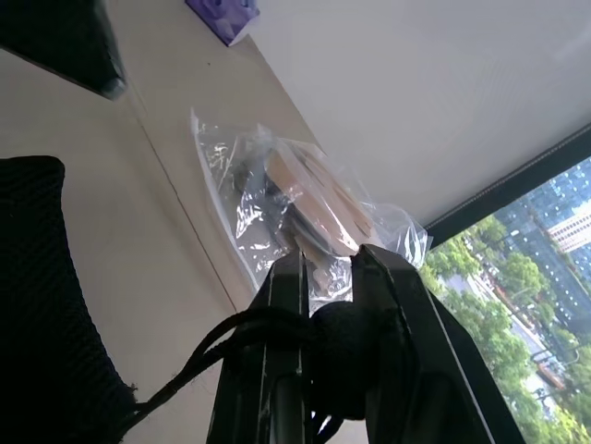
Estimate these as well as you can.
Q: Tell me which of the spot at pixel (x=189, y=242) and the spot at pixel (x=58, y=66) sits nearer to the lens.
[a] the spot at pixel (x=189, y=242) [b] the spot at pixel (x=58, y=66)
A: [b] the spot at pixel (x=58, y=66)
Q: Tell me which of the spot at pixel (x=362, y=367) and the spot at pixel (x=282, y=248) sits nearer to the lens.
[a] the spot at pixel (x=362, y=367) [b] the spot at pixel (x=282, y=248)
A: [a] the spot at pixel (x=362, y=367)
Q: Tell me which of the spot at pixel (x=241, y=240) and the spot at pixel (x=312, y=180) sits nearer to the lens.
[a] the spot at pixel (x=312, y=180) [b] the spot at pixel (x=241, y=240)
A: [b] the spot at pixel (x=241, y=240)
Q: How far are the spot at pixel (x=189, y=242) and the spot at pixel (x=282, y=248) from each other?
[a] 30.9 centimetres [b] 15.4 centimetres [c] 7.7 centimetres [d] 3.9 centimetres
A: [c] 7.7 centimetres
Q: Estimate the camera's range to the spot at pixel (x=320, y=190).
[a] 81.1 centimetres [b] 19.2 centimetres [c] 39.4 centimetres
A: [c] 39.4 centimetres
